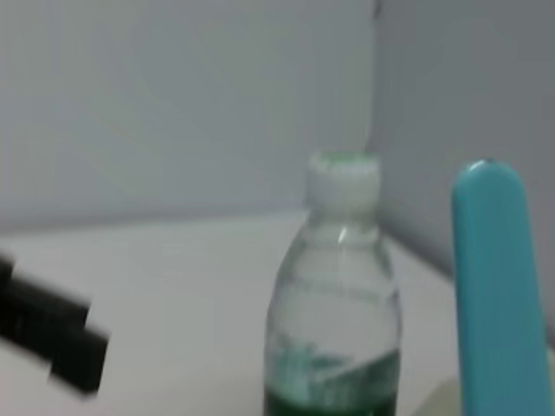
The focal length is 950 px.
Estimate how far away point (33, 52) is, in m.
0.80
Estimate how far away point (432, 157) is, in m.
0.81
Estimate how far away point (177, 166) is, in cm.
86.4
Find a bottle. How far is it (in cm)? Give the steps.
Pixel: (332, 358)
Opposite edges: (272, 300), (399, 305)
Apparent size = √((399 − 272)² + (305 − 300)²) = 127 px
Physical size ≈ 5.3 cm
Distance = focal length × physical size ÷ apparent size = 950 × 5.3 ÷ 127 = 39.6 cm
